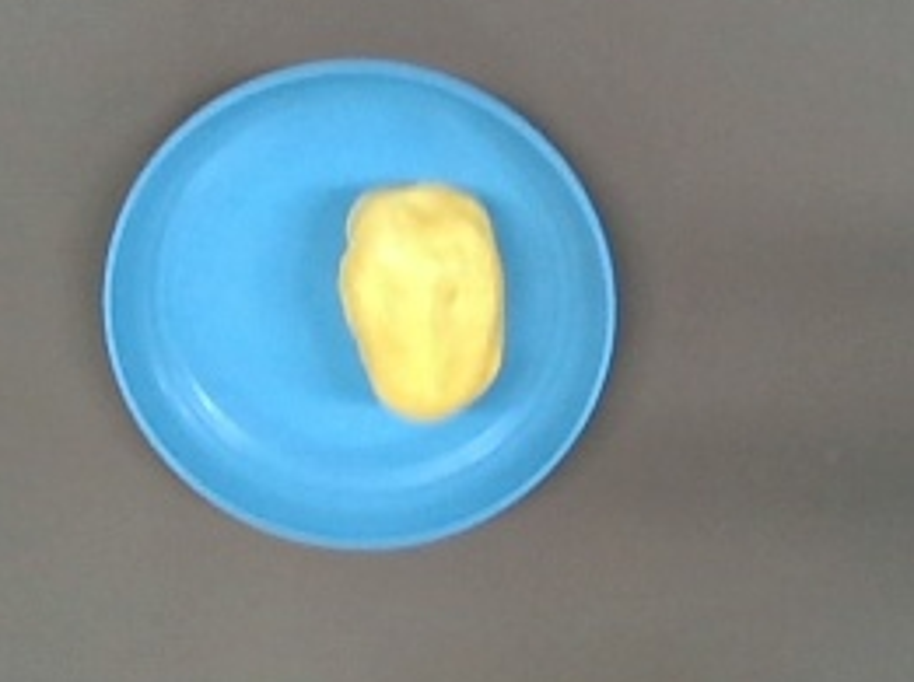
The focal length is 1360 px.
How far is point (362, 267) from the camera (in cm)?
49.6
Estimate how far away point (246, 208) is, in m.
0.536
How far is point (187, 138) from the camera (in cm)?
51.5
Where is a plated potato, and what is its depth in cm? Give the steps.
Position in the image: (425, 302)
Endpoints: (414, 187), (432, 421)
Apparent size = √((432 − 414)² + (421 − 187)²) = 235 px
Actual size ≈ 8.8 cm
Distance from the camera = focal length × actual size ÷ apparent size = 1360 × 8.8 ÷ 235 = 50.9 cm
